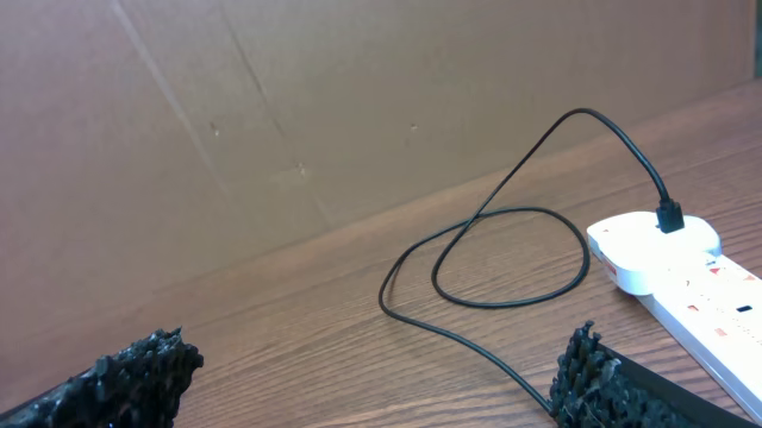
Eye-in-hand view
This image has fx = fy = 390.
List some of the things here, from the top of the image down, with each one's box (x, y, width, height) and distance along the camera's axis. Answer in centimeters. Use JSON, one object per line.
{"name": "white power strip", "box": [587, 212, 175, 211], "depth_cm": 24.7}
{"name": "white plug adapter", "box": [587, 212, 135, 84], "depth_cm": 27.7}

